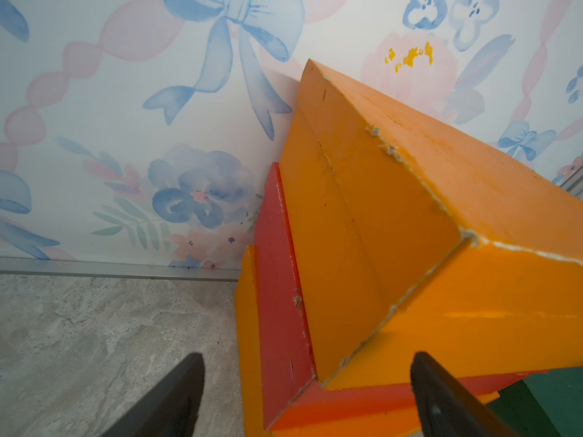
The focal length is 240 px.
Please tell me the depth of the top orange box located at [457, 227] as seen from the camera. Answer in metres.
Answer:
About 0.075 m.
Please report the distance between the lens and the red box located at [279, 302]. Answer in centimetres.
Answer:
About 22.0 cm.
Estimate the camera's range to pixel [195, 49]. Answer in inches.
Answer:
About 10.9 in.
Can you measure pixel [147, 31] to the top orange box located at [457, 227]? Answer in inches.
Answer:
About 12.8 in.
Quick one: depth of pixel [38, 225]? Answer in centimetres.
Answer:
About 36.2 cm.
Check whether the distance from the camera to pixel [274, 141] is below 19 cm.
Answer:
No.
